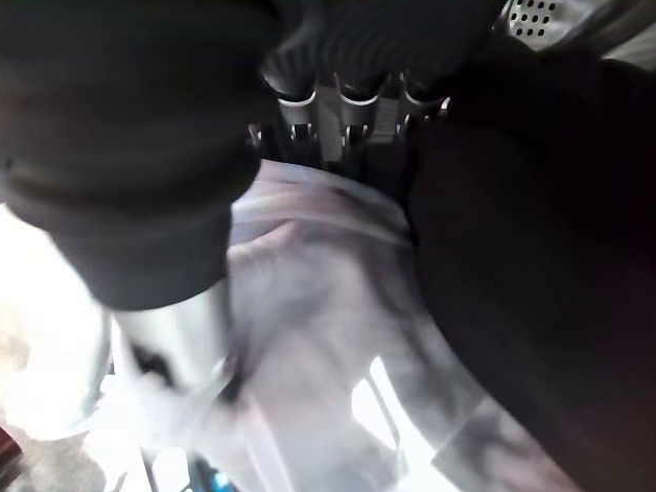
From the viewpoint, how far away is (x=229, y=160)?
6.1 centimetres

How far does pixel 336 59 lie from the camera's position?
65 millimetres

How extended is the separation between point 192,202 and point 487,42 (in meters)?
0.112

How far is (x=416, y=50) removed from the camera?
6.5 cm

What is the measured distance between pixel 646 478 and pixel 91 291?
0.126 meters

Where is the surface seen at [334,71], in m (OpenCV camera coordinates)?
(0.001, -0.036, 0.071)

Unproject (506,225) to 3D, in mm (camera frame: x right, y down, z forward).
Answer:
(51, -6, 98)

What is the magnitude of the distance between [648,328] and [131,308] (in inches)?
4.57

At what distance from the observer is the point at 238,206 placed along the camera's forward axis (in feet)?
0.388

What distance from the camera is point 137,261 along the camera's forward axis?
63 mm

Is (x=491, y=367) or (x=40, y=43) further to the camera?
(x=491, y=367)

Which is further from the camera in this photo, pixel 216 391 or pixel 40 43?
pixel 216 391

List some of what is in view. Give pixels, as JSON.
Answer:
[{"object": "pale cloth", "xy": [308, 299]}]

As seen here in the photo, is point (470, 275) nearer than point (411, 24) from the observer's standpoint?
No

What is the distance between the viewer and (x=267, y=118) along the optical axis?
0.061 m

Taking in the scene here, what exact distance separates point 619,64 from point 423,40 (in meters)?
0.080

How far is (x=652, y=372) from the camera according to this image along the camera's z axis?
0.072m

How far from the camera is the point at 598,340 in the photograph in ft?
0.259
